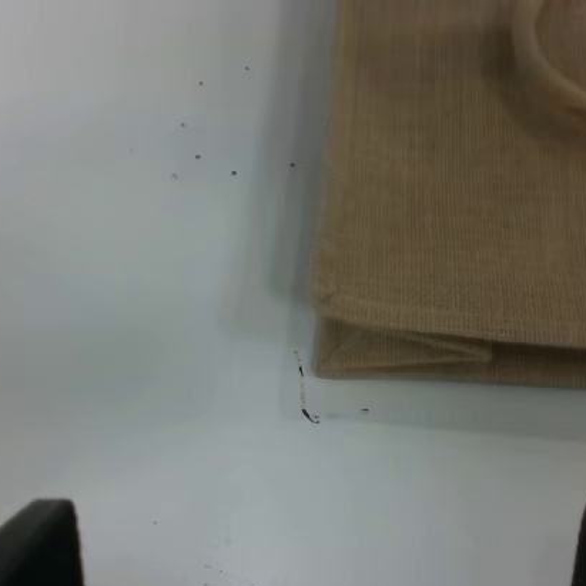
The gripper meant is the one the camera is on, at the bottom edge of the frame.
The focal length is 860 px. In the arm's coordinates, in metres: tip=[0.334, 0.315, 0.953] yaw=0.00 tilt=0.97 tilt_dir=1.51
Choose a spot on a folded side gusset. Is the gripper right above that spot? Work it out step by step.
Folded side gusset: at (407, 350)
Where the gripper would land: below the picture
Error right in the picture ≈ 0.054 m
Error up in the picture ≈ 0.144 m
Picture right, in the arm's axes = (cos(yaw), sin(yaw)) = (cos(0.00), sin(0.00)) = (1.000, 0.000)
Picture up, in the arm's axes = (-sin(yaw), cos(yaw)) = (0.000, 1.000)
Move = error right × picture right + error up × picture up = 0.054 × (1.000, 0.000) + 0.144 × (0.000, 1.000) = (0.054, 0.144) m
Goal = tip + move = (0.334, 0.315) + (0.054, 0.144) = (0.388, 0.459) m
Distance to move = √(0.054² + 0.144²) = 0.154 m
Lined up (within 0.02 m)? 0.154 ≥ 0.02, so no
